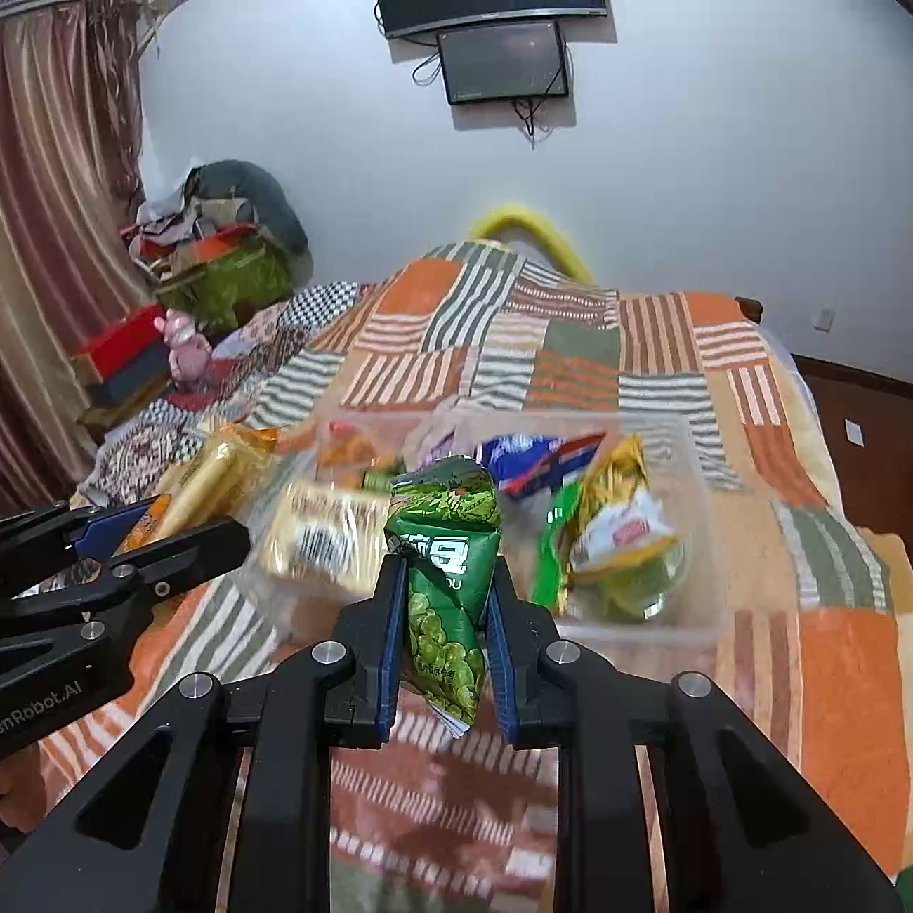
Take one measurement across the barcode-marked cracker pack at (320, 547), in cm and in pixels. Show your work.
True size ≈ 5.7 cm
Edge pixels: (307, 593), (338, 487)
Size in pixels = √((338 − 307)² + (593 − 487)²) = 110 px
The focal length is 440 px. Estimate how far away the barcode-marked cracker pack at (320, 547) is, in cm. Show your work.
Distance from the camera = focal length × true size ÷ size in pixels = 440 × 5.7 ÷ 110 = 22.8 cm
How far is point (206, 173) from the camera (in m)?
1.292
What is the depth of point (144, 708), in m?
0.233
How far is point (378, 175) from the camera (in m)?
1.326
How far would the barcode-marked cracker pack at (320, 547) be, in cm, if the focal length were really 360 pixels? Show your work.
Distance from the camera = focal length × true size ÷ size in pixels = 360 × 5.7 ÷ 110 = 18.7 cm
